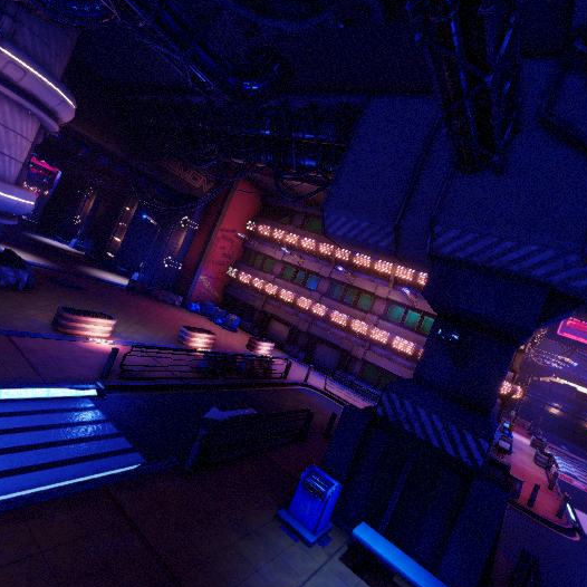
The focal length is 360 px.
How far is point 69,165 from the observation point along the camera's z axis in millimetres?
27313

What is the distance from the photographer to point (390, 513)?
331 inches

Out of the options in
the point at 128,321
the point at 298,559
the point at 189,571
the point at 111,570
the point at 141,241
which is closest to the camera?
the point at 111,570

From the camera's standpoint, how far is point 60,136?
2479 centimetres

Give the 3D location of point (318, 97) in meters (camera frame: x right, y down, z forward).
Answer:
(1.00, -7.75, 13.75)

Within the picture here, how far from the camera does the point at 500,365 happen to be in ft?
28.9

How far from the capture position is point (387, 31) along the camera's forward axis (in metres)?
9.57

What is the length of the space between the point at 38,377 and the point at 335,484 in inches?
343

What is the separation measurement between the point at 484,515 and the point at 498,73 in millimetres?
8788

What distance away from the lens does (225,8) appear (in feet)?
31.0

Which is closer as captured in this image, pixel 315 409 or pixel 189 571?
pixel 189 571

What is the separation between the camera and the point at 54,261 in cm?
2802

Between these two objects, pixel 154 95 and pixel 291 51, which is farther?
pixel 154 95

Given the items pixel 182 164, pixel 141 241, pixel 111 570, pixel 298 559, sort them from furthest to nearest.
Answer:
pixel 141 241 > pixel 182 164 > pixel 298 559 > pixel 111 570

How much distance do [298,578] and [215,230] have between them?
26.8 m

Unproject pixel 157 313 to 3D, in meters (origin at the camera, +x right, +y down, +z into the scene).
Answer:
(-9.33, 1.29, 24.87)

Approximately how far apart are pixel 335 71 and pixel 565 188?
8.40 metres

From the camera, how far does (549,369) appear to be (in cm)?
5867

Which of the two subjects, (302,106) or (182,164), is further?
(182,164)

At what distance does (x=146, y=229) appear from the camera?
35640mm

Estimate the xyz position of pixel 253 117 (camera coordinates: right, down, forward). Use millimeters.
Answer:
(-1833, -8193, 16268)

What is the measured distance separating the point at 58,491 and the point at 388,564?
6.54 m

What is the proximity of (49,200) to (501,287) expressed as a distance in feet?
184
